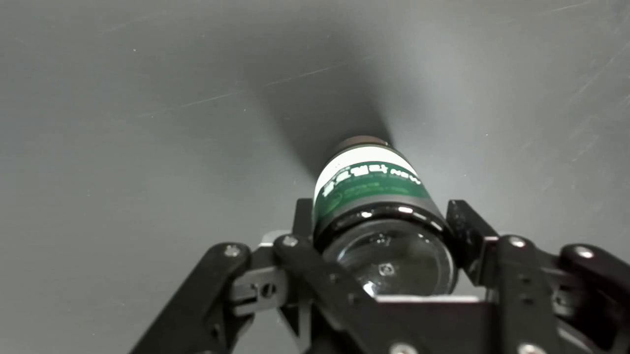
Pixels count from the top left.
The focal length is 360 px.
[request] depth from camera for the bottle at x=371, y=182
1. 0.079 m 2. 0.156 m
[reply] 2
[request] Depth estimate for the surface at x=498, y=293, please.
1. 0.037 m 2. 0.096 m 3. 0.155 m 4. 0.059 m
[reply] 2
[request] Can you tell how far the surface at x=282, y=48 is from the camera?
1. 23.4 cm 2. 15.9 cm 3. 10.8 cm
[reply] 1
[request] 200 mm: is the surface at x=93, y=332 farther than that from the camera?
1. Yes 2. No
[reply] 1
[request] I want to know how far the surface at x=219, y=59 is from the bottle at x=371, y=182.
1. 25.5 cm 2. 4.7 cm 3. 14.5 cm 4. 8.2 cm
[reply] 3
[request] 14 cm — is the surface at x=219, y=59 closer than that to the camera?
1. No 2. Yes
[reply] 1
